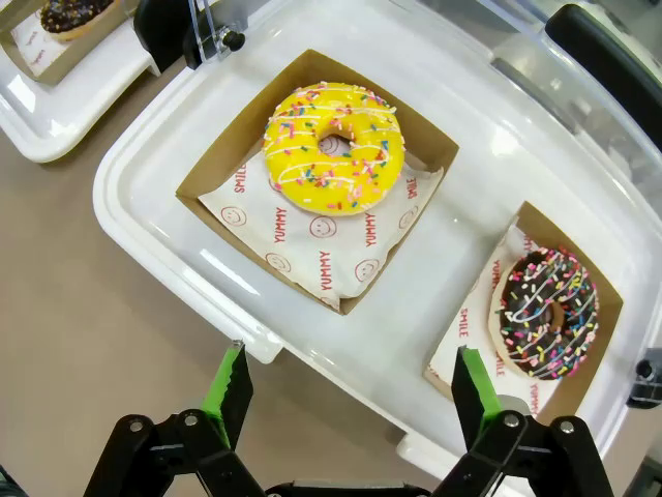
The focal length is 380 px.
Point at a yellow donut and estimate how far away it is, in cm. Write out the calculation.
Location: (343, 185)
Endpoints: (264, 139), (403, 159)
Apparent size = sqrt((403 - 264)**2 + (159 - 139)**2) = 140 px
Physical size ~ 9.0 cm
Depth = focal length * physical size / apparent size = 380 * 9.0 / 140 = 24.4 cm
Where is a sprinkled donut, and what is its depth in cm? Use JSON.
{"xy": [543, 313], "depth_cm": 22.0}
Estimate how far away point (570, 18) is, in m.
0.071
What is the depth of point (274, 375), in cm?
24.0
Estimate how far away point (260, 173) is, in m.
0.247
